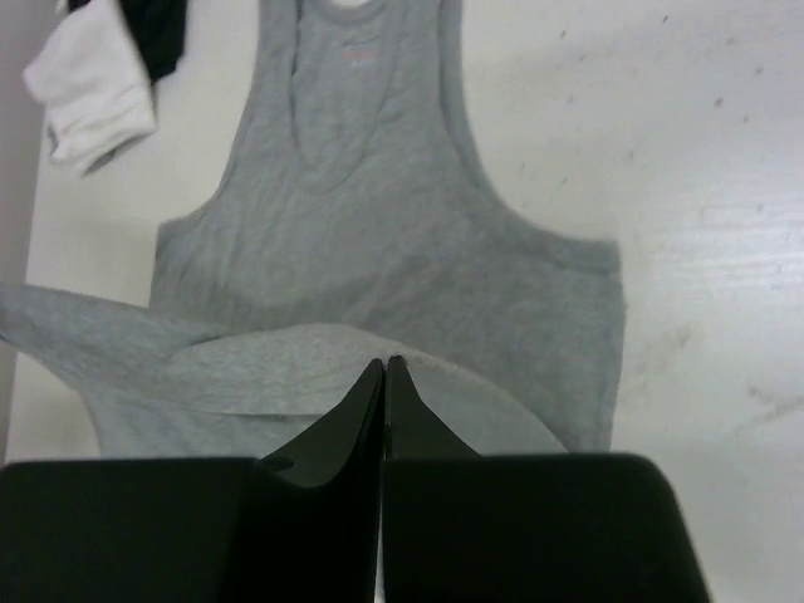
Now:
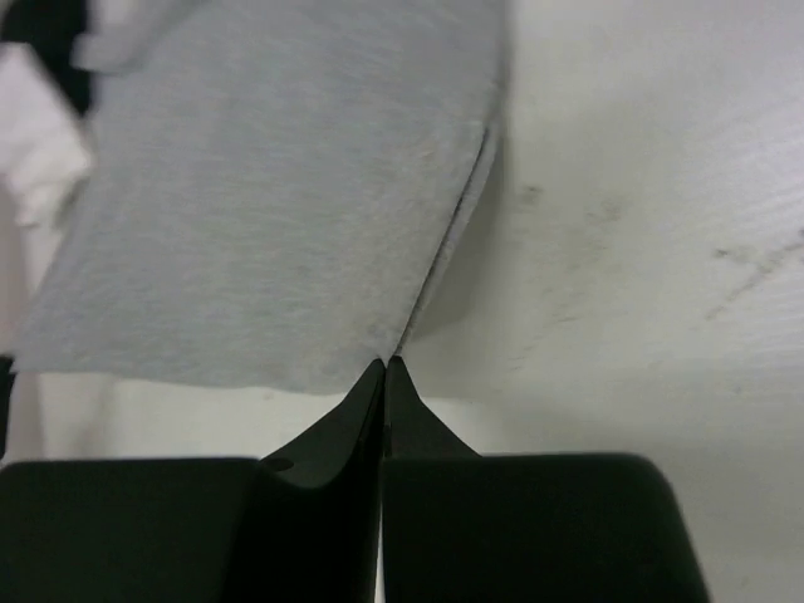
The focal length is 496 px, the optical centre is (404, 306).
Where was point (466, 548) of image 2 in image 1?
on the gripper
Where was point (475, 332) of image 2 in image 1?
[545, 394]
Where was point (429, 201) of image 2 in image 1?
[529, 283]
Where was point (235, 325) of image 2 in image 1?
[308, 330]
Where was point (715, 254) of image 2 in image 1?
[749, 389]
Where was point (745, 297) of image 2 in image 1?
[763, 424]
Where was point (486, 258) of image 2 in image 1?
[568, 340]
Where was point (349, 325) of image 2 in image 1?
[430, 361]
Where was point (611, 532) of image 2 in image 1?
on the gripper
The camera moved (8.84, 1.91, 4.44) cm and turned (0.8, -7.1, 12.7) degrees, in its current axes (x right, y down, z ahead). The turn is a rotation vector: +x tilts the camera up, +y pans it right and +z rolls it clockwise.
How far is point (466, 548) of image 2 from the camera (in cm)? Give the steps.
Match in image 1: it moves with the camera, so can't triangulate
Depth by eye ≈ 3.0 cm
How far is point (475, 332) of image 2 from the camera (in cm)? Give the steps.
Match in image 1: (545, 394)
Lens distortion: small
Without the rotation = (545, 394) rotated by (-0.8, 7.1, -12.7) degrees = (632, 364)
Shift in x = 632 - 475 = 157 px
Pixels from centre = 632 - 404 = 228 px
Depth = (focal length × move right - pixels from centre × move ahead) / shift = (496 × 8.84 - 228 × 4.44) / 157 = (4384.64 - 1012.32) / 157 = 3372.32 / 157 = 21.5 cm
